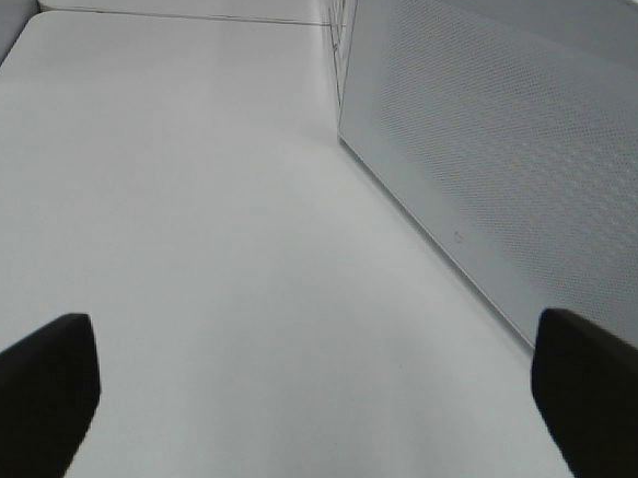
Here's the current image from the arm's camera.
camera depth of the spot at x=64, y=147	19.5 in
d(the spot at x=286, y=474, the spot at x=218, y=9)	22.3 in
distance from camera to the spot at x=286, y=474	12.8 in
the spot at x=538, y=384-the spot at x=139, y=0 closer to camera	the spot at x=538, y=384
